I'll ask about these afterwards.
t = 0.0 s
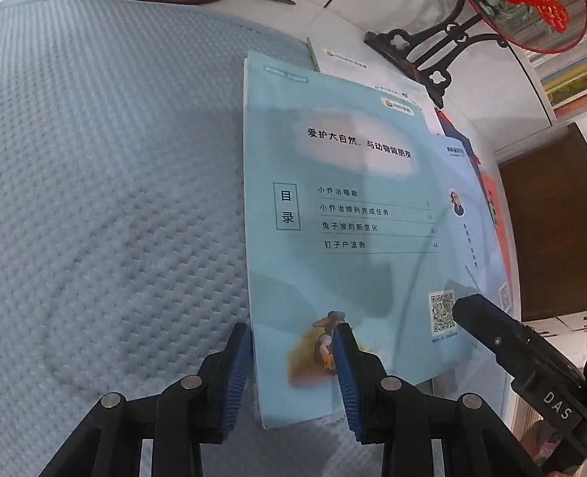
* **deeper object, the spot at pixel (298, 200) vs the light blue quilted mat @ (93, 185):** spot at pixel (298, 200)
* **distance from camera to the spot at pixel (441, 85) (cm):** 33.5
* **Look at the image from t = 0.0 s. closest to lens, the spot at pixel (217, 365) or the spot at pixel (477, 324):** spot at pixel (217, 365)
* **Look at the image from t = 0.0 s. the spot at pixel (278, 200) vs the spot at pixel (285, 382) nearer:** spot at pixel (285, 382)
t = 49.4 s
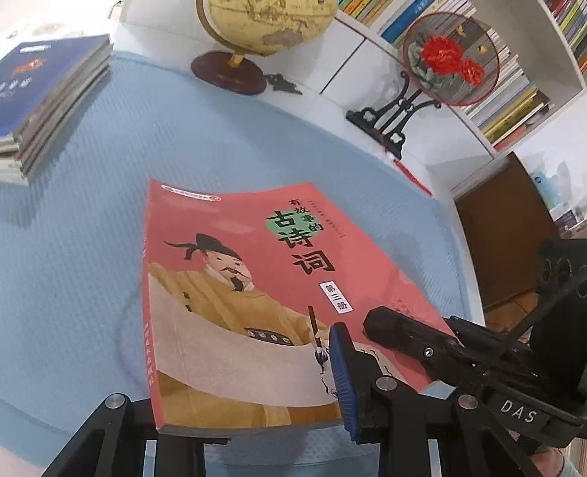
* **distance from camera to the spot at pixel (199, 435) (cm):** 5.5
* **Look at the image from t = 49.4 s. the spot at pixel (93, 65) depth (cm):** 21.9
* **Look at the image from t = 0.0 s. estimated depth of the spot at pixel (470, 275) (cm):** 19.6
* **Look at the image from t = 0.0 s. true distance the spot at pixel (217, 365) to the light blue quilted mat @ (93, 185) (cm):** 9.6
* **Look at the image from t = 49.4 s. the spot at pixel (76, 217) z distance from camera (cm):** 18.1
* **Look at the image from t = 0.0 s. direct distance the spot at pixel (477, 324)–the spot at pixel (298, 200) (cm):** 13.2
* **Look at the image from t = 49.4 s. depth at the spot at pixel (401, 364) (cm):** 12.8
